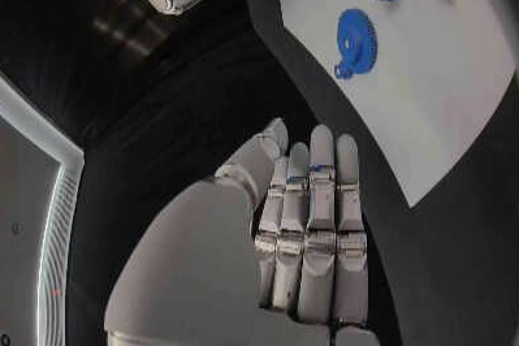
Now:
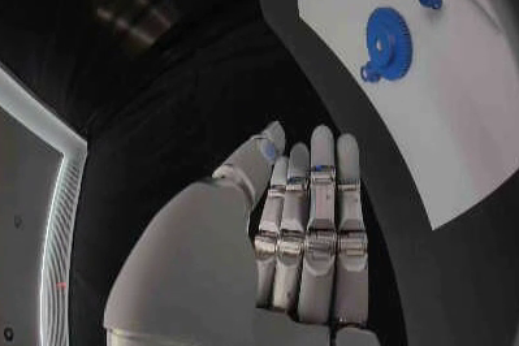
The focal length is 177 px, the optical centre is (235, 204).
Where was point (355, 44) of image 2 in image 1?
[330, 46]
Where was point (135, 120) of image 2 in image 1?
[132, 129]
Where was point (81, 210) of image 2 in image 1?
[78, 218]
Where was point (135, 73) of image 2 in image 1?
[132, 83]
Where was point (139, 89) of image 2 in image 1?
[136, 99]
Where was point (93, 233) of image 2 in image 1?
[90, 241]
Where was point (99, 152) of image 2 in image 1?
[96, 162]
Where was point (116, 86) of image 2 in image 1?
[113, 96]
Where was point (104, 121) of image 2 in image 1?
[101, 131]
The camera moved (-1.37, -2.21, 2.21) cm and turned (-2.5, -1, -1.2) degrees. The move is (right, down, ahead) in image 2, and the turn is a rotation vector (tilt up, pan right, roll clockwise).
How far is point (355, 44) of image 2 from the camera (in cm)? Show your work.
In image 1: (330, 46)
Lens distortion: too large to triangulate
Depth by eye ≈ 16.7 cm
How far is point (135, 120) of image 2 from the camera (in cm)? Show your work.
In image 1: (132, 129)
Lens distortion: too large to triangulate
Depth by eye ≈ 110.2 cm
